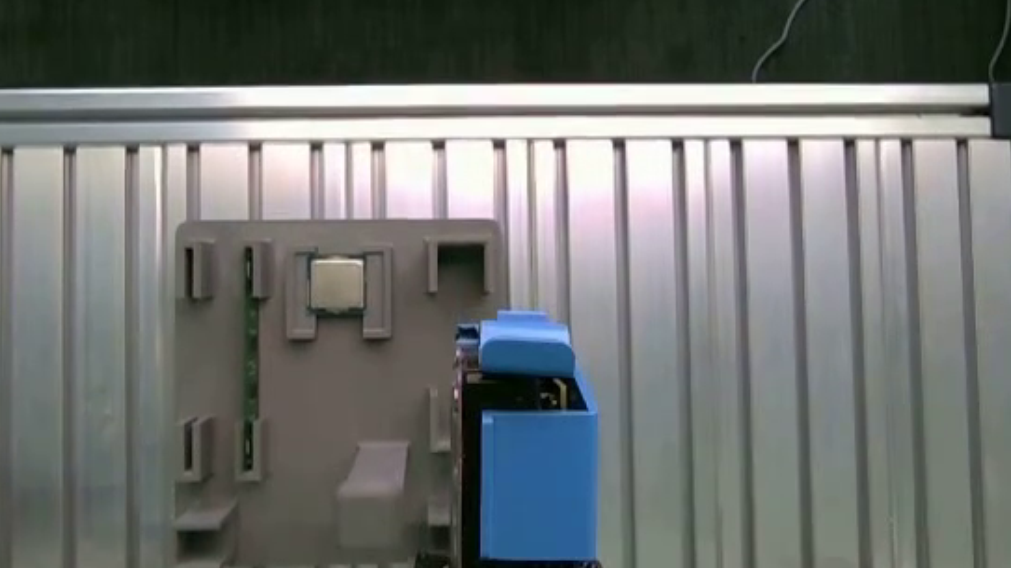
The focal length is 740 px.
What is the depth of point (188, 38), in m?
1.286
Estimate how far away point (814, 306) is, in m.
0.489
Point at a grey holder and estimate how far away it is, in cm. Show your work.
Position in the image: (315, 324)
Opposite edges: (339, 223), (341, 564)
Span in pixels = sqrt((341 - 339)^2 + (564 - 223)^2) = 341 px
Real span: about 21.5 cm
Depth = focal length * real span / span in pixels = 740 * 21.5 / 341 = 46.7 cm
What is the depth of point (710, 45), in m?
1.332
